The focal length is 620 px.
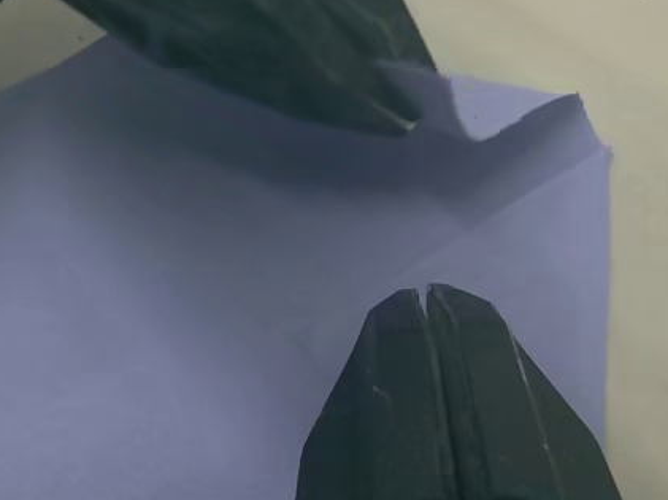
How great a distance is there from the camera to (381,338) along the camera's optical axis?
0.07m

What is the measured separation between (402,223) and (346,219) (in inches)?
0.40

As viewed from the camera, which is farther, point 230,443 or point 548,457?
point 230,443

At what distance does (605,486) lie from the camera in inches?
2.33

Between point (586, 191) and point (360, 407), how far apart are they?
0.232ft

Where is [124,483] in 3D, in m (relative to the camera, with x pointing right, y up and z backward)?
(-0.030, -0.034, -0.091)

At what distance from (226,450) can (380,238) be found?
0.04m

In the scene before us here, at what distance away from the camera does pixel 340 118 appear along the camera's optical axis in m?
0.10

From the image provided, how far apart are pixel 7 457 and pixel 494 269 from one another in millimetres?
81

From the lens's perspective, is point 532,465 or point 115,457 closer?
point 532,465

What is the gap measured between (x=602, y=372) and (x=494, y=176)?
0.130ft

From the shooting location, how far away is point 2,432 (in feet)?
0.31

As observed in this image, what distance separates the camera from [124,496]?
0.09m

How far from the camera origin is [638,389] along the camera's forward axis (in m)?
0.10

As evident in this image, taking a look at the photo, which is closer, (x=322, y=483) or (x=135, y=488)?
(x=322, y=483)

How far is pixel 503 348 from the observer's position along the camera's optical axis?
0.07 metres

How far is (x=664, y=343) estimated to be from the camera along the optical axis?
0.10m

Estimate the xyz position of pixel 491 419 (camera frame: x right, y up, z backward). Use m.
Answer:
(0.016, -0.017, -0.062)

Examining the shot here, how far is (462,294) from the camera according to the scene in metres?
0.08

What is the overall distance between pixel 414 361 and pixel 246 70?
49 millimetres

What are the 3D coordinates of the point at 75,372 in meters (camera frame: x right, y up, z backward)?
(-0.040, -0.019, -0.100)
